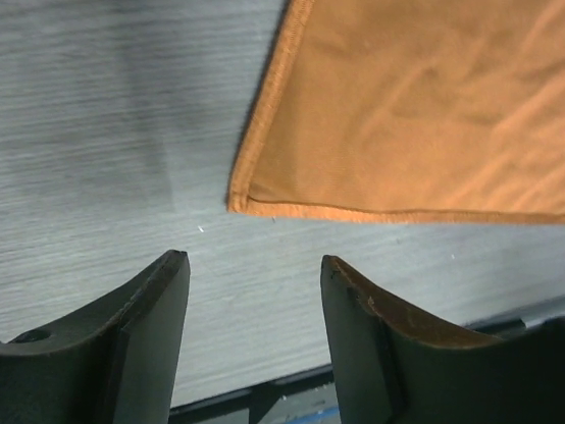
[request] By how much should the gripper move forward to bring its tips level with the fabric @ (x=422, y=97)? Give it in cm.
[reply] Around 6.4 cm.
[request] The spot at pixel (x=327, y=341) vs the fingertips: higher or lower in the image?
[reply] Lower.
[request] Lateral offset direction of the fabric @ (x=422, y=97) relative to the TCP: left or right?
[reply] Right.
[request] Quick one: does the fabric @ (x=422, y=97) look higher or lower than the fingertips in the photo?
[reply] Higher.
